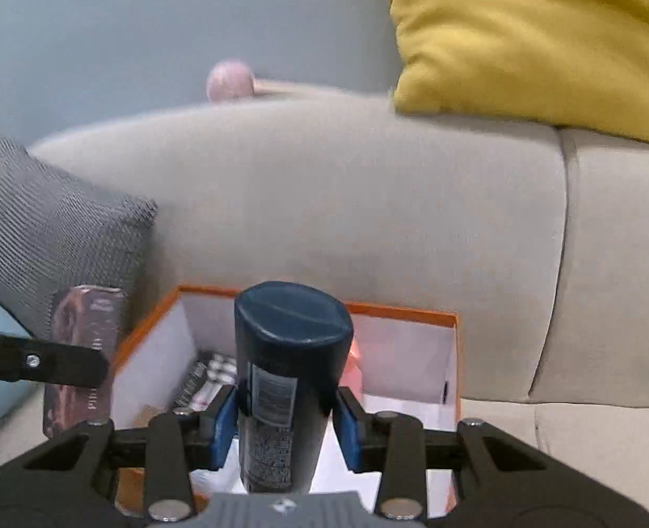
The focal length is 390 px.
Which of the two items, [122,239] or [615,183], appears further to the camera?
[122,239]

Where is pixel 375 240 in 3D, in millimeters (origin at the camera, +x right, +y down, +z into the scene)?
(56, -27, 434)

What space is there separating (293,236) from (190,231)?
13.9 centimetres

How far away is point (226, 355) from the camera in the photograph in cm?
45.7

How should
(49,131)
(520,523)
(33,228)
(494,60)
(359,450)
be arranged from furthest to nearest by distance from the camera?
(49,131)
(33,228)
(494,60)
(359,450)
(520,523)

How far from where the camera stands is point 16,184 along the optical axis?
44.0cm

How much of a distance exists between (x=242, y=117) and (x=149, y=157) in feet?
0.451

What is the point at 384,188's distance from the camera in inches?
16.45

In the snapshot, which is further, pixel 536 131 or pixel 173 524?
pixel 536 131

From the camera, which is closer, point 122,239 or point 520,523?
point 520,523

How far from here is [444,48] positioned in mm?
358

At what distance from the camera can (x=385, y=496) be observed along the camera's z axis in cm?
5.9

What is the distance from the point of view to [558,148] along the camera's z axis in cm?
37.5

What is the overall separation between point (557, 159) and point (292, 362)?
411 millimetres

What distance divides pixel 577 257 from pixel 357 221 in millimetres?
264

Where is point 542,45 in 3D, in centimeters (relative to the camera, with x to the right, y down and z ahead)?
(23.6, -23.6, 32.4)

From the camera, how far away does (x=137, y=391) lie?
35.3 centimetres

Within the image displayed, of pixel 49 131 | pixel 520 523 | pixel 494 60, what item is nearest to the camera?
pixel 520 523

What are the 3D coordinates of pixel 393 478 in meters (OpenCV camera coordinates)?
(0.014, 0.039, 0.065)

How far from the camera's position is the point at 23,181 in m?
0.444

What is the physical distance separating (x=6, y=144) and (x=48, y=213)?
0.787 ft

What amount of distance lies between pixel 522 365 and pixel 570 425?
10.1 cm

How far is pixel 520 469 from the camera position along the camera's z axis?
69 mm
